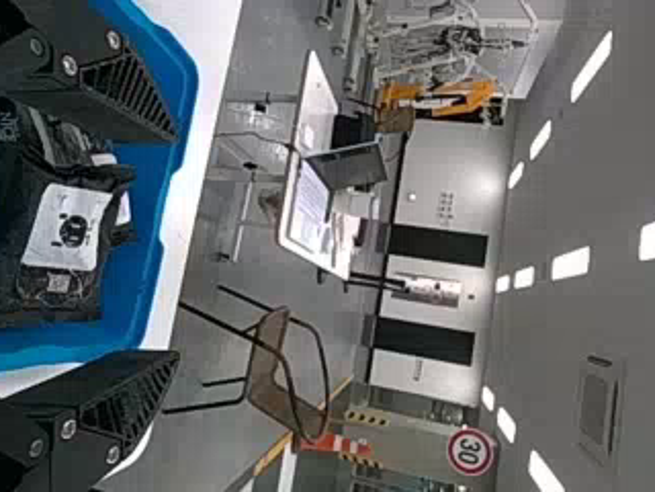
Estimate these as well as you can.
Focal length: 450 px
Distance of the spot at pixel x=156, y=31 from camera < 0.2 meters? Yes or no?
No.

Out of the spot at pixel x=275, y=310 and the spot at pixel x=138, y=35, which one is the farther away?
The spot at pixel x=275, y=310.

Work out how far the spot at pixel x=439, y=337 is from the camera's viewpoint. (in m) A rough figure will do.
8.9 meters.

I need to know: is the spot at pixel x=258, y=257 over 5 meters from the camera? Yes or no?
No.

